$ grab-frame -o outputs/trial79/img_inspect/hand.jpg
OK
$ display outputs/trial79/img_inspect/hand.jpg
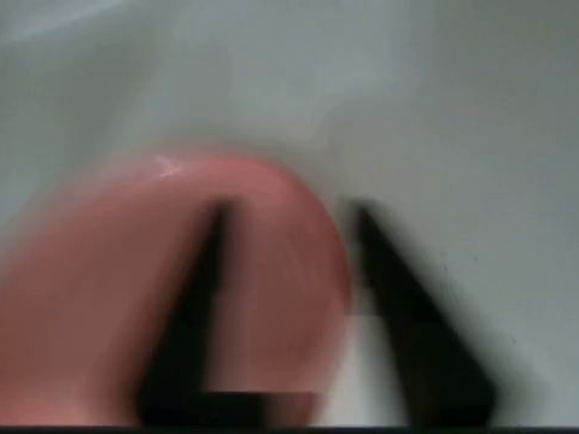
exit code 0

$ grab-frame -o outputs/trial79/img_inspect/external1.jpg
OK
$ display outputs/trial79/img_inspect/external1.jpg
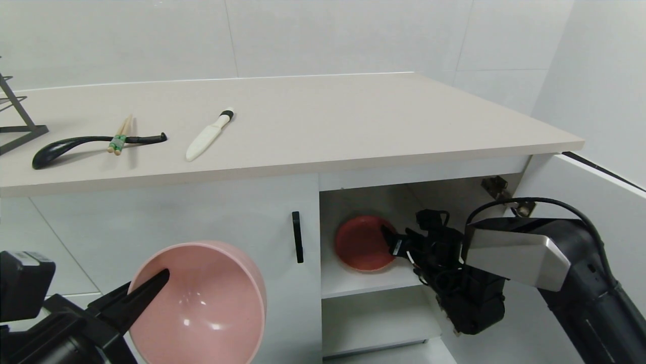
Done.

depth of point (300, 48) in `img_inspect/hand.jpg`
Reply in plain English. Looking through the camera, point (300, 48) in `img_inspect/hand.jpg` is about 10.0 in away.
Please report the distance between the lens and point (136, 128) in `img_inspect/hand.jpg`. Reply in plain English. Seen from the camera, point (136, 128) in `img_inspect/hand.jpg` lies at a depth of 10.4 in.
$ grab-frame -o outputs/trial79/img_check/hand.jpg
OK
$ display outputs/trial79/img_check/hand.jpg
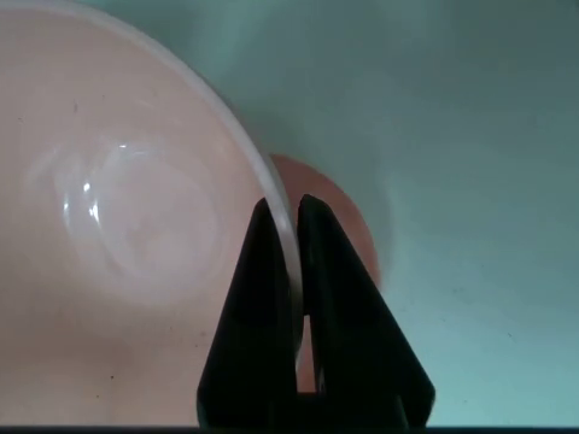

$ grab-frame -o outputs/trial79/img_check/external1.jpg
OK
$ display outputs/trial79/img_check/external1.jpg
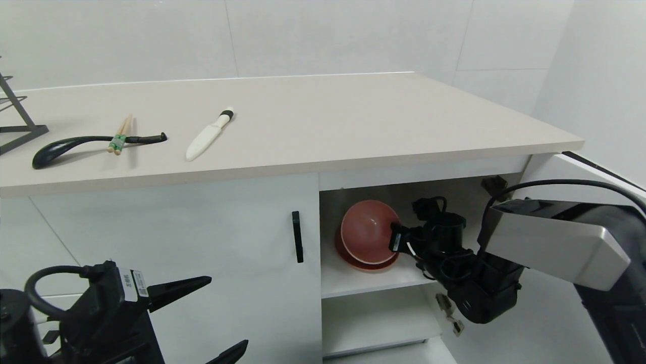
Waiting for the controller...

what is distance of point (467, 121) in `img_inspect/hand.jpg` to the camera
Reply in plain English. Point (467, 121) in `img_inspect/hand.jpg` sits 7.8 in from the camera.
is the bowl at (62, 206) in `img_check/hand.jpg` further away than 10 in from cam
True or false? false
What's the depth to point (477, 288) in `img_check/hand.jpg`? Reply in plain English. Measured from the camera, point (477, 288) in `img_check/hand.jpg` is 8.1 in away.
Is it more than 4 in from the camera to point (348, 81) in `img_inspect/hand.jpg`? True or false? true
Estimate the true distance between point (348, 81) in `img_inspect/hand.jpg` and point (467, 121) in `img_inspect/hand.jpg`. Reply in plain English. As the crow flies, point (348, 81) in `img_inspect/hand.jpg` to point (467, 121) in `img_inspect/hand.jpg` is 2.7 in.
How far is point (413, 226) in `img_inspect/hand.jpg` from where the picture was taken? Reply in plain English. The range from the camera to point (413, 226) in `img_inspect/hand.jpg` is 6.9 in.
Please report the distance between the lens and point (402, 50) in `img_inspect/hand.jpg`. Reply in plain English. The scene depth at point (402, 50) in `img_inspect/hand.jpg` is 8.9 in.
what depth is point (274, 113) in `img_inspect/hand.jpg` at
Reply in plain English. Point (274, 113) in `img_inspect/hand.jpg` sits 9.1 in from the camera.
